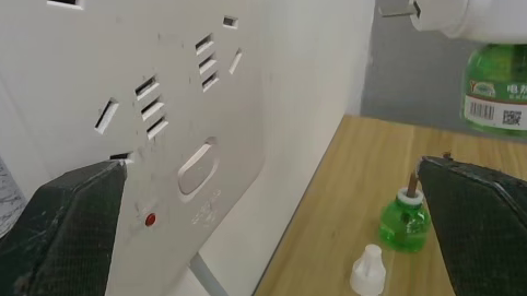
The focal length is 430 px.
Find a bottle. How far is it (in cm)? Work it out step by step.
Pixel: (524, 87)
Edge pixels: (523, 45), (523, 135)
Apparent span = 135 − 45 = 90 px
Actual span ≈ 3.9 cm
Distance = focal length × actual span ÷ apparent span = 430 × 3.9 ÷ 90 = 18.6 cm
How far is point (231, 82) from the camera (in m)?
0.154
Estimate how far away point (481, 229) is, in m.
0.077
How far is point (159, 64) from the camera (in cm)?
11.7
